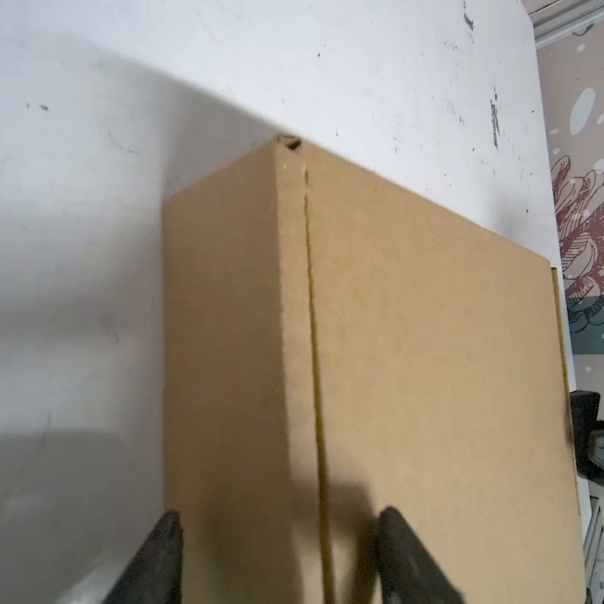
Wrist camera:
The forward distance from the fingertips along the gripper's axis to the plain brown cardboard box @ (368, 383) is 23 millimetres.
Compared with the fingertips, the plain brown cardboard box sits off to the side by 25 millimetres right.
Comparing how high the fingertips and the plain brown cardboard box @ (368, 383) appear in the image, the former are lower.
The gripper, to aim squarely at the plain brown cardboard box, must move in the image up.
